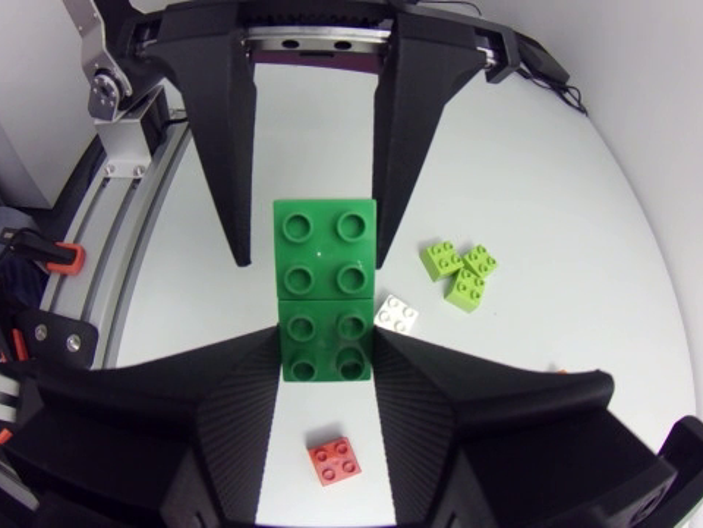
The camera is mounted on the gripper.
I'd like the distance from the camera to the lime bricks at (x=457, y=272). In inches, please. 12.8 inches
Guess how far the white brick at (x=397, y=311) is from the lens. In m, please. 0.284 meters
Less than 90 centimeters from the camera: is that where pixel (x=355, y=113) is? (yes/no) yes
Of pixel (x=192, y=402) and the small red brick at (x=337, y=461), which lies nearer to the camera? pixel (x=192, y=402)
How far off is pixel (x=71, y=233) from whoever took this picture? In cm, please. 23.2 centimeters
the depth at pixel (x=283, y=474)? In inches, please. 8.6 inches
